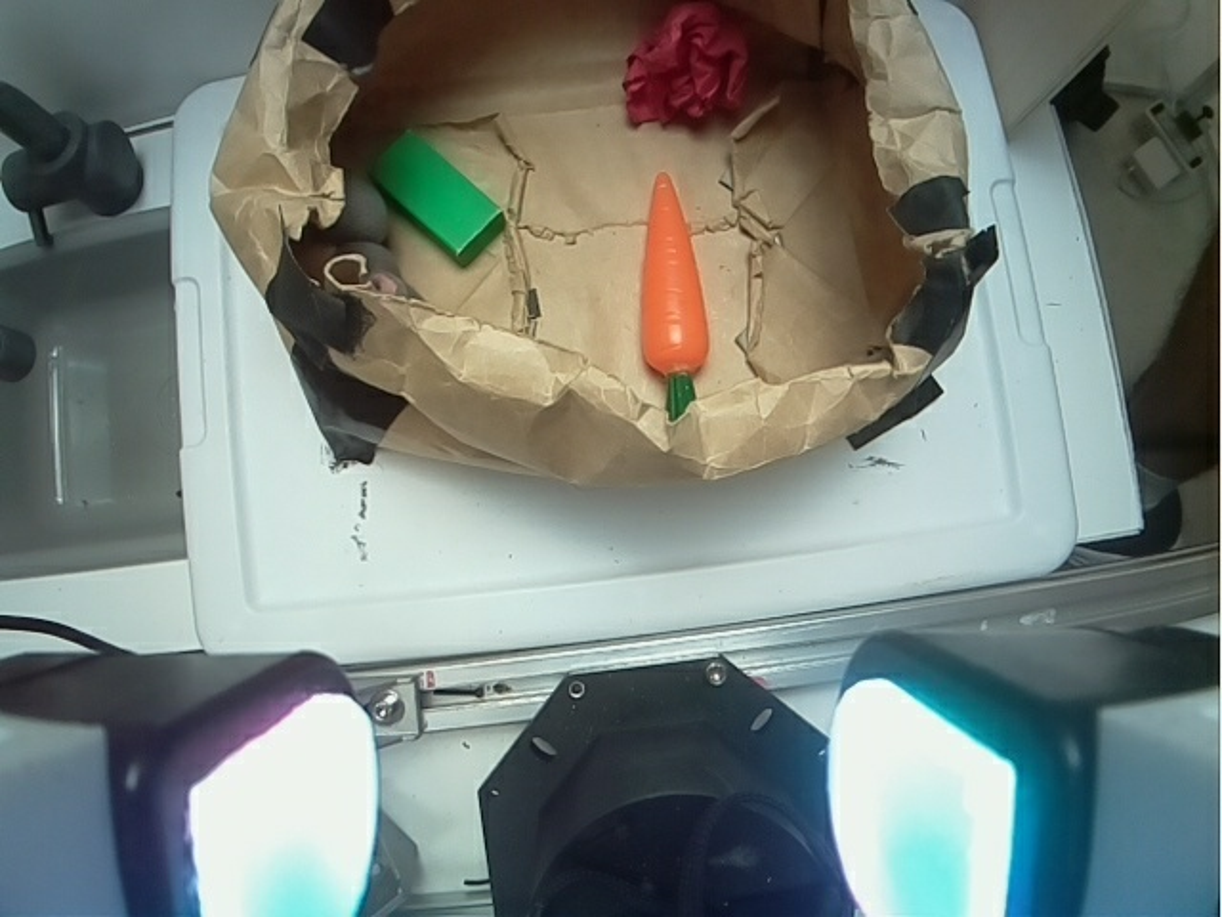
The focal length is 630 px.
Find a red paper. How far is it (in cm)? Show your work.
Position in the image: (688, 60)
Endpoints: (627, 64), (749, 64)
Apparent span = 749 − 627 = 122 px
Physical span ≈ 5.7 cm
Depth = focal length × physical span ÷ apparent span = 630 × 5.7 ÷ 122 = 29.4 cm
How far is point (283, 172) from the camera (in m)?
0.207
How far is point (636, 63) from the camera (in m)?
0.291
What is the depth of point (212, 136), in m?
0.312
